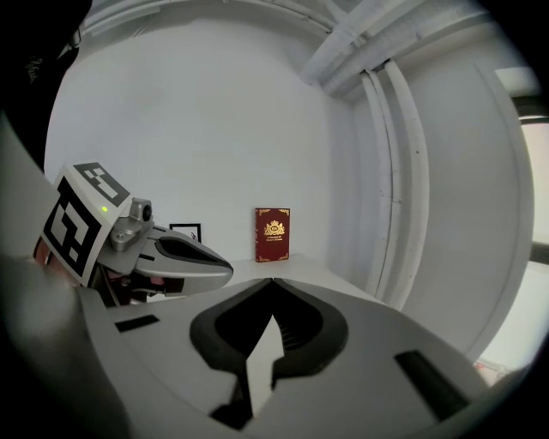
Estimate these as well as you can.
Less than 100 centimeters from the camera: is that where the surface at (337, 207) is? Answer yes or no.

yes

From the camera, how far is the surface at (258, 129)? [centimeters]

62.9 centimeters

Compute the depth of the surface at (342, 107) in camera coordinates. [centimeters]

83.8 centimeters

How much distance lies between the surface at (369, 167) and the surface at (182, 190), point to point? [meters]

1.232 meters

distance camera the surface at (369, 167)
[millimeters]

843 millimeters

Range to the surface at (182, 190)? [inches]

20.9 inches

